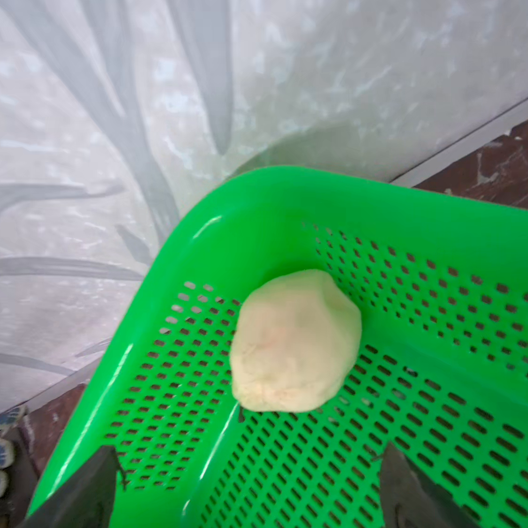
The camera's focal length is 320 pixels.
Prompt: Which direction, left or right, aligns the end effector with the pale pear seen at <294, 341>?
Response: right

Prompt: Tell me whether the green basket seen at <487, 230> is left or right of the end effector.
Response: right

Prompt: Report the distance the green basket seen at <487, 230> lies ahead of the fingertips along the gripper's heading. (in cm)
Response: 3.2 cm

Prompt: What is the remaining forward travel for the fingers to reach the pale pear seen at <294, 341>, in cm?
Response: 6.6 cm

